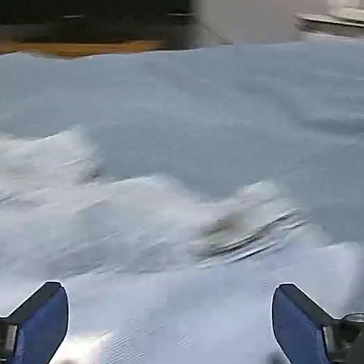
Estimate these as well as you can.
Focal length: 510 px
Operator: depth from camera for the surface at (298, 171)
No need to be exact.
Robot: 43 centimetres
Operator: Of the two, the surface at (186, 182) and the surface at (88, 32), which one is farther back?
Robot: The surface at (88, 32)
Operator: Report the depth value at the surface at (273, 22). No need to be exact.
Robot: 177 centimetres
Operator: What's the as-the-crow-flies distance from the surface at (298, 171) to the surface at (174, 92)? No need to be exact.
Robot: 24 centimetres
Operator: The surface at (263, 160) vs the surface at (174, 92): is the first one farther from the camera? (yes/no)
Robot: No
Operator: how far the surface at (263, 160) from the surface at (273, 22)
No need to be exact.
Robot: 146 centimetres
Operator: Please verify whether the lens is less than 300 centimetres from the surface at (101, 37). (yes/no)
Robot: Yes
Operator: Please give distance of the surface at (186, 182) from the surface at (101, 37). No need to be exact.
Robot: 149 centimetres
